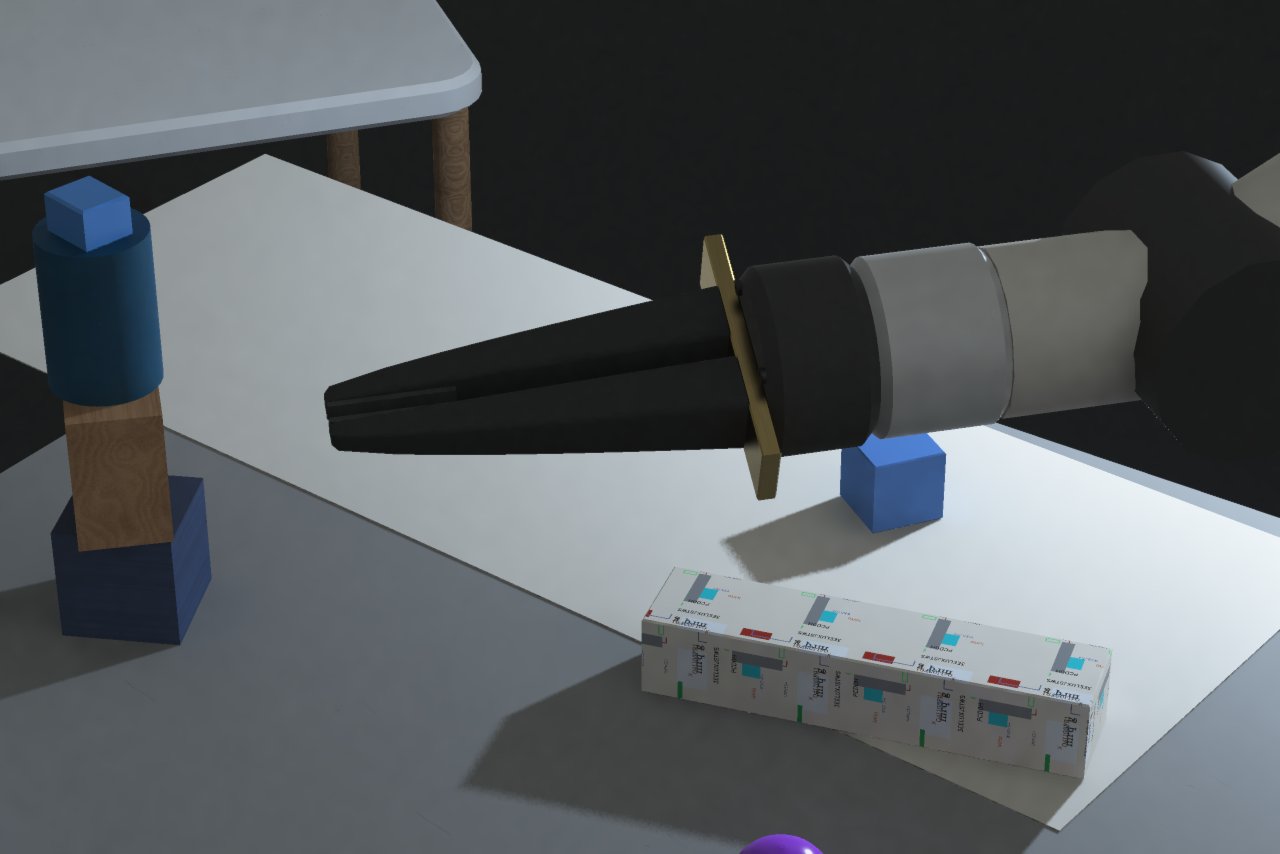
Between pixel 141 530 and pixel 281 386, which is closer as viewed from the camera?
pixel 141 530

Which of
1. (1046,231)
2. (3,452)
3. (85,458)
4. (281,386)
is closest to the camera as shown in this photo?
(85,458)

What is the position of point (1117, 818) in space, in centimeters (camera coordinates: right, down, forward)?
(19.5, 16.0, 130.4)

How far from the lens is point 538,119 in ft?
11.158

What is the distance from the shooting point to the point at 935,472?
1.482 meters

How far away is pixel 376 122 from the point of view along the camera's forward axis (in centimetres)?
238.5

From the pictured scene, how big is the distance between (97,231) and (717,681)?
32.2 centimetres

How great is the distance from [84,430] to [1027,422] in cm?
162.0

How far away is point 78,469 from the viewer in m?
1.357

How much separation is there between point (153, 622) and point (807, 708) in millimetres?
292

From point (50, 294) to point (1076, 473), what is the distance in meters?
0.501

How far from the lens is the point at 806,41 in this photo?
357.3 centimetres

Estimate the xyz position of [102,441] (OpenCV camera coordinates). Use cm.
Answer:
(-22.7, 0.6, 135.3)

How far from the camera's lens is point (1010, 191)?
325.3cm

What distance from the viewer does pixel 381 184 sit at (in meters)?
3.270

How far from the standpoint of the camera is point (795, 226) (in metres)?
3.188
